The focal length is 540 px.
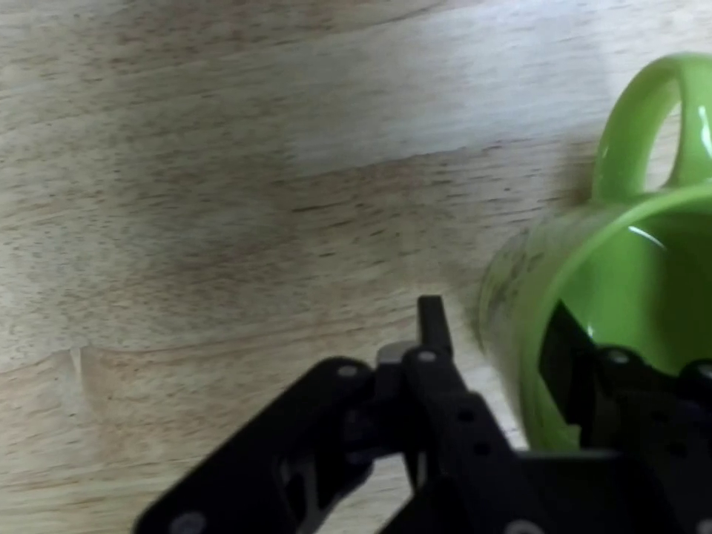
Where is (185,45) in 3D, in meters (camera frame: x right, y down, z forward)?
(-0.065, -0.085, 0.215)

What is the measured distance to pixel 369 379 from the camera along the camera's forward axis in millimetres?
120

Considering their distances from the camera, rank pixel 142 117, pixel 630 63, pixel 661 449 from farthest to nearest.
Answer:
pixel 142 117 > pixel 630 63 > pixel 661 449

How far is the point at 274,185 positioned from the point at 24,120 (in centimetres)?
10.2

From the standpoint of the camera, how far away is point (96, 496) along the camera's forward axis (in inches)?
9.15

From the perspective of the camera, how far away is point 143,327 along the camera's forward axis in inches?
8.85

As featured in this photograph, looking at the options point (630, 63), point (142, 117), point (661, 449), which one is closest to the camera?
point (661, 449)

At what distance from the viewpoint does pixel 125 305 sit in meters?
0.225

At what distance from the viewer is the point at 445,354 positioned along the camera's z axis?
0.422ft

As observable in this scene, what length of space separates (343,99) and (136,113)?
0.081 m

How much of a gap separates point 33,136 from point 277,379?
0.135m

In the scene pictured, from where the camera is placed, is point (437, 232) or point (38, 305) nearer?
point (437, 232)

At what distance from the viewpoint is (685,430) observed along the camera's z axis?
91 mm

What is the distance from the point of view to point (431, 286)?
21.0 centimetres

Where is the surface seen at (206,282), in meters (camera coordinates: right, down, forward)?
(-0.059, 0.006, 0.220)

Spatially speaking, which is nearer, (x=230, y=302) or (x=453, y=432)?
(x=453, y=432)

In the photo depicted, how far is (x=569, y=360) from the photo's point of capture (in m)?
0.133

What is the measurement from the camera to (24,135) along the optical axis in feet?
0.737

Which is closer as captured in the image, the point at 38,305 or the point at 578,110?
the point at 578,110

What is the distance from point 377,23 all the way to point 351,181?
6.0 centimetres

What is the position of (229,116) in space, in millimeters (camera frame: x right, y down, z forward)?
(-49, -58, 215)

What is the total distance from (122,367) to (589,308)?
0.609ft

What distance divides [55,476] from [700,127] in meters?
0.264
